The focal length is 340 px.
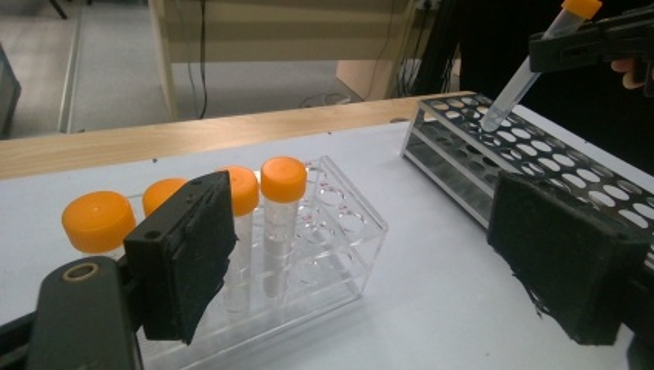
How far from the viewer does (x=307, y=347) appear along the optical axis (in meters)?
0.211

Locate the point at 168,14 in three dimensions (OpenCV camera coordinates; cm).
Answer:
(-59.9, -64.7, 126.0)

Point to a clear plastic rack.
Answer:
[340, 232]

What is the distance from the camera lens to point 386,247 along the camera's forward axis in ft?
0.944

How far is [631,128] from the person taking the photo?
35.85 inches

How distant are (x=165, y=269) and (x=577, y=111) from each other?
1.279m

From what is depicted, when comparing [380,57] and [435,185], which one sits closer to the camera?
[435,185]

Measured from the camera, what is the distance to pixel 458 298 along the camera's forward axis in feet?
0.844

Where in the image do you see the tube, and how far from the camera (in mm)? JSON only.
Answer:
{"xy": [512, 93], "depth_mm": 270}

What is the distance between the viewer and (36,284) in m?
0.215

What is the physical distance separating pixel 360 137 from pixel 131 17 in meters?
3.320

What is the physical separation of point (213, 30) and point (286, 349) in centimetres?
141.2

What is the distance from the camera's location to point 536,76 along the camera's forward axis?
0.255 metres

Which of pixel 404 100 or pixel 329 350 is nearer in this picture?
pixel 329 350

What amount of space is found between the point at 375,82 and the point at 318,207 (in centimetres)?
181.0

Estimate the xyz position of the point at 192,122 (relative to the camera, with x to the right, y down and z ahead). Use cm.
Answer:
(-17.4, -8.1, 43.0)

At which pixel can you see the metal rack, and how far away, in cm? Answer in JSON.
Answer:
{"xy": [540, 154], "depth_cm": 30.2}

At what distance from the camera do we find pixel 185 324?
0.070m

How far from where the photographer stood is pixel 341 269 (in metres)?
0.211
